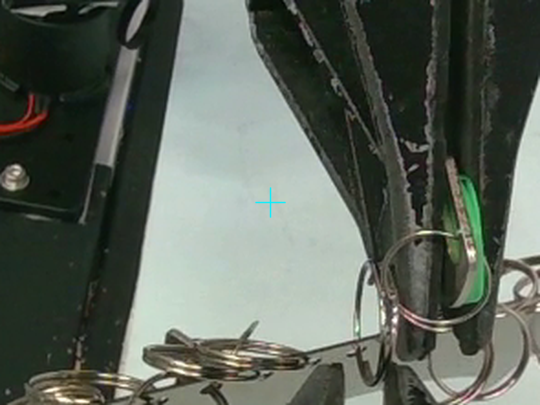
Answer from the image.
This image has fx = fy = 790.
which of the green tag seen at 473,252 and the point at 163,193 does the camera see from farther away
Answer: The point at 163,193
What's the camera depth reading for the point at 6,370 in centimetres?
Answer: About 37.3 cm
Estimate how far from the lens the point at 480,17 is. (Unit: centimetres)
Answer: About 11.4 cm
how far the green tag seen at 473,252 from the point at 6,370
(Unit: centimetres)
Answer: About 29.9 cm
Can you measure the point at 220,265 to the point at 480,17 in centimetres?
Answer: About 33.7 cm
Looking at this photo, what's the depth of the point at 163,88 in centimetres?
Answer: About 51.1 cm
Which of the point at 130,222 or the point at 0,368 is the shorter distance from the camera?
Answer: The point at 0,368
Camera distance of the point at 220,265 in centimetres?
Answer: About 44.1 cm
